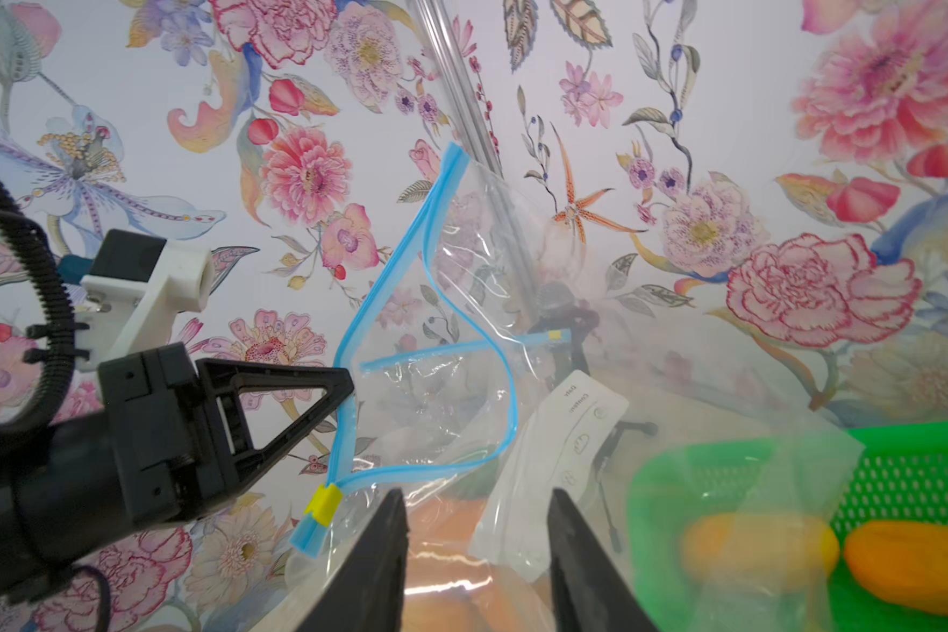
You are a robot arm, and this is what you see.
Q1. What direction, left or right, puts the gripper in line with the yellow mango near 901,561?
A1. right

Q2. how far up or down should you move the gripper, in its own frame, to line up on the yellow mango near 901,561? (Unit: metres)
A2. 0.181 meters down

Q3. How far does the TCP still need to travel forward to reach the level of the yellow mango near 901,561? (Unit: metres)
A3. approximately 0.098 meters

